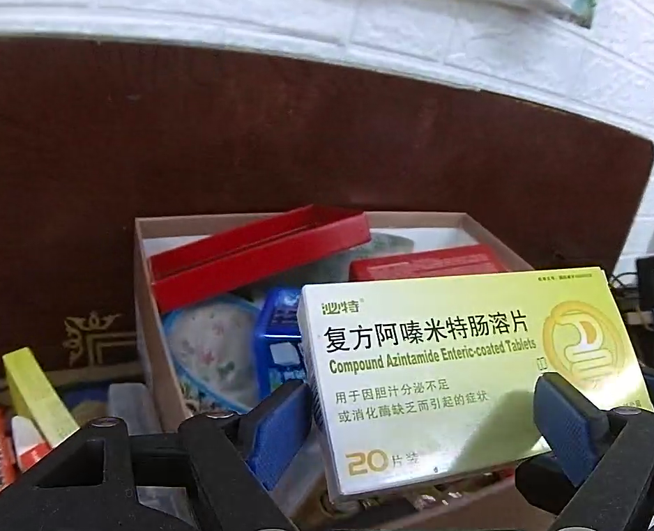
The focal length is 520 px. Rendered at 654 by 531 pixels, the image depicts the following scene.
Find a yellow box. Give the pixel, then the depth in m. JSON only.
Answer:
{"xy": [38, 391], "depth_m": 0.267}

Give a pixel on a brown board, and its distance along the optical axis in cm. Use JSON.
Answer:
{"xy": [55, 182], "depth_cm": 32.1}

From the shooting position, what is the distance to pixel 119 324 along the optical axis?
393 mm

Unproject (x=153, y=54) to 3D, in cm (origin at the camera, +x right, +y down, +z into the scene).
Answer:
(-11.9, -13.7, 31.1)

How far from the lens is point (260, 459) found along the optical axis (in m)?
0.104

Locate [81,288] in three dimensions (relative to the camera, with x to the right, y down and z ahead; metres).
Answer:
(-0.187, 0.017, 0.365)

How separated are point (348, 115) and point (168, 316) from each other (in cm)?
21.1

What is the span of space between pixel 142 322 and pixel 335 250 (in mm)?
142

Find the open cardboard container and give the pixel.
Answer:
(145, 298)

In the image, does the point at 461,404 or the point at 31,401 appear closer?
the point at 461,404

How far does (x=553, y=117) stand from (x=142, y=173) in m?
0.400

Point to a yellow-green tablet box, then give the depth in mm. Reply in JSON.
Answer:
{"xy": [473, 371], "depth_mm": 144}

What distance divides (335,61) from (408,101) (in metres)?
0.074

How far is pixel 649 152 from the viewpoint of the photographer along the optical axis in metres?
0.598

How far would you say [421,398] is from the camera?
5.41 inches

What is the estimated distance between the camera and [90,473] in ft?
0.285

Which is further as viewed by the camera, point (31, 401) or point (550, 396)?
point (31, 401)

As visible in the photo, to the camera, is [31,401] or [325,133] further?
[325,133]

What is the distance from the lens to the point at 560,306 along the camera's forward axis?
0.528 ft

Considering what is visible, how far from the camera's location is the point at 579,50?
50.4 cm

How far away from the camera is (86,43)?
0.944 ft
